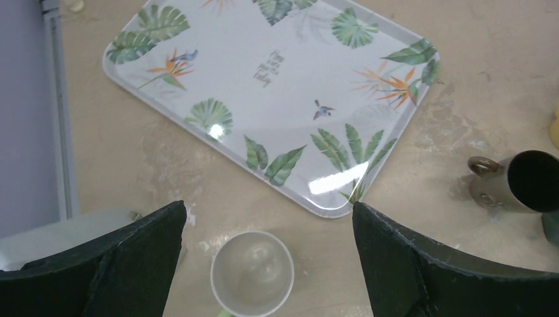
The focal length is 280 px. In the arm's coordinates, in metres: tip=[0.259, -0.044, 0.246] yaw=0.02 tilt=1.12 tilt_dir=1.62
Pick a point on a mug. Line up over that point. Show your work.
Mug: at (496, 191)
Spot straight below the gripper: (288, 228)
Offset right in the image ≈ 0.235 m
Offset up in the image ≈ 0.035 m
Image right, in the arm's axes = (cos(yaw), sin(yaw)) = (cos(0.02), sin(0.02)) = (1.000, 0.020)
Image up, in the arm's axes = (-sin(yaw), cos(yaw)) = (-0.020, 1.000)
Move = offset right × image right + offset up × image up = 0.235 × (1.000, 0.020) + 0.035 × (-0.020, 1.000) = (0.234, 0.040) m
Goal = tip + move = (0.259, -0.044) + (0.234, 0.040) = (0.493, -0.004) m
Distance to move = √(0.234² + 0.040²) = 0.237 m
Already lined up (within 0.02 m)? 0.237 ≥ 0.02, so no
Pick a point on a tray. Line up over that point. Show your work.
Tray: at (292, 79)
Spot straight below the gripper: (288, 228)
Offset right in the image ≈ 0.007 m
Offset up in the image ≈ 0.214 m
Image right, in the arm's axes = (cos(yaw), sin(yaw)) = (cos(0.02), sin(0.02)) = (1.000, 0.020)
Image up, in the arm's axes = (-sin(yaw), cos(yaw)) = (-0.020, 1.000)
Move = offset right × image right + offset up × image up = 0.007 × (1.000, 0.020) + 0.214 × (-0.020, 1.000) = (0.003, 0.214) m
Goal = tip + move = (0.259, -0.044) + (0.003, 0.214) = (0.262, 0.170) m
Distance to move = √(0.003² + 0.214²) = 0.214 m
Already lined up (within 0.02 m)? 0.214 ≥ 0.02, so no
